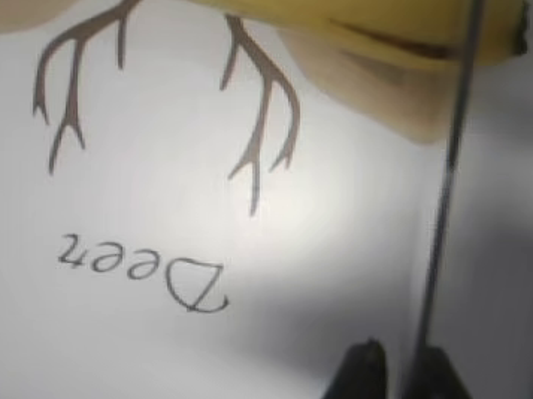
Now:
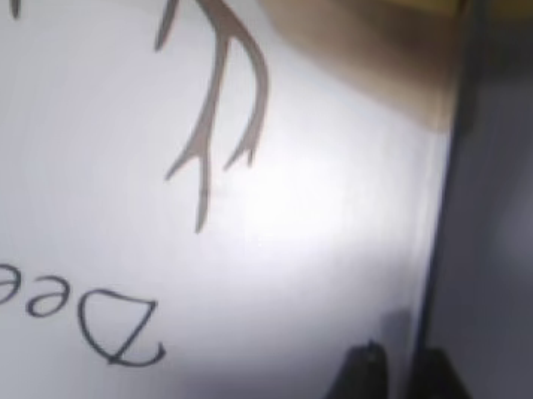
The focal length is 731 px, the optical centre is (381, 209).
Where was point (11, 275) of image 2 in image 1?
[116, 250]
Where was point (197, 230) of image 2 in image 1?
[251, 215]
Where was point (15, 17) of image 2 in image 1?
[120, 69]
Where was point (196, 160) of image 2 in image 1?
[249, 165]
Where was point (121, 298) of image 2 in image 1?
[197, 263]
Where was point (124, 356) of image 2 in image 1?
[199, 305]
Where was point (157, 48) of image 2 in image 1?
[221, 88]
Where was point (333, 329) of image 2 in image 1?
[347, 280]
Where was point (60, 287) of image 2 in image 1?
[152, 257]
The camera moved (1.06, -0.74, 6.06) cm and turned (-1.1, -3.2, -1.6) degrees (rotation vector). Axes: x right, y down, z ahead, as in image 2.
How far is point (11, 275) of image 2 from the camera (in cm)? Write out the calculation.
In image 1: (116, 250)
Lens distortion: small
Without the rotation = (116, 250) rotated by (1.1, 3.2, 1.6) degrees = (161, 229)
Parallax in x = 161 − 11 = 150 px
Pixels from centre = 161 − 381 = -220 px
Depth = (focal length × move right − pixels from centre × move ahead) / parallax = (731 × 1.06 − (-220) × 6.06) / 150 = (774.86 − (-1333.2)) / 150 = 2108.06 / 150 = 14.1 cm
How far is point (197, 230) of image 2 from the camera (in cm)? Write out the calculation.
In image 1: (251, 215)
Lens distortion: small
Without the rotation = (251, 215) rotated by (1.1, 3.2, 1.6) degrees = (293, 198)
Parallax in x = 293 − 197 = 96 px
Pixels from centre = 293 − 381 = -88 px
Depth = (focal length × move right − pixels from centre × move ahead) / parallax = (731 × 1.06 − (-88) × 6.06) / 96 = (774.86 − (-533.28)) / 96 = 1308.14 / 96 = 13.6 cm
